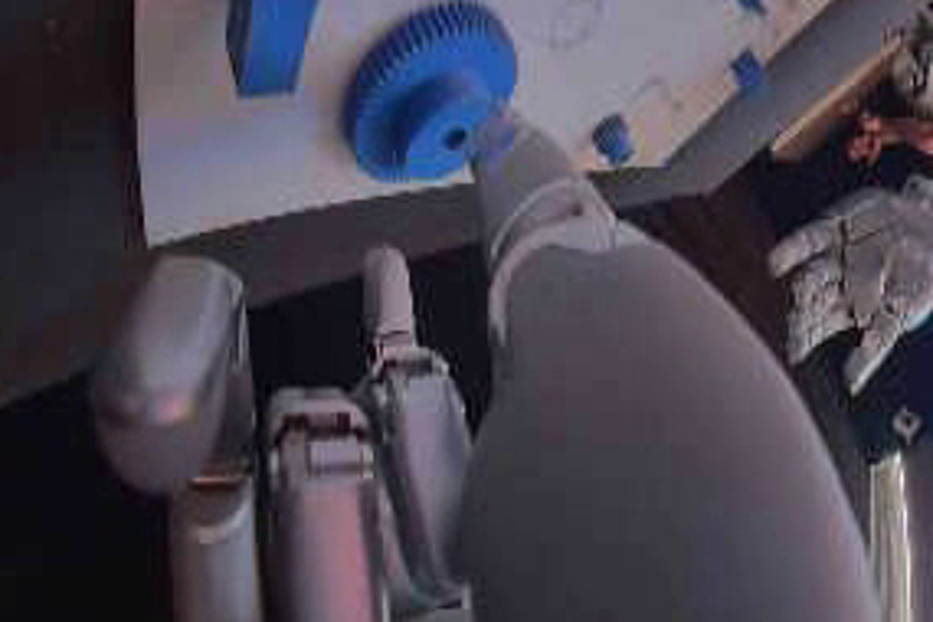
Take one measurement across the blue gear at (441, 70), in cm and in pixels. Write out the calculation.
Physical size ~ 5.7 cm
Opposite edges: (371, 174), (485, 7)
Size in pixels = sqrt((485 - 371)**2 + (174 - 7)**2) = 202 px
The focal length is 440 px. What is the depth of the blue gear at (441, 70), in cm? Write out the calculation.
Distance from the camera = focal length * physical size / size in pixels = 440 * 5.7 / 202 = 12.4 cm
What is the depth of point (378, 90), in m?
0.116
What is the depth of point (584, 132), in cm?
24.9
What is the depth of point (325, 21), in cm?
9.7
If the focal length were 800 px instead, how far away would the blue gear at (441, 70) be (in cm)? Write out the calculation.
Distance from the camera = focal length * physical size / size in pixels = 800 * 5.7 / 202 = 22.6 cm
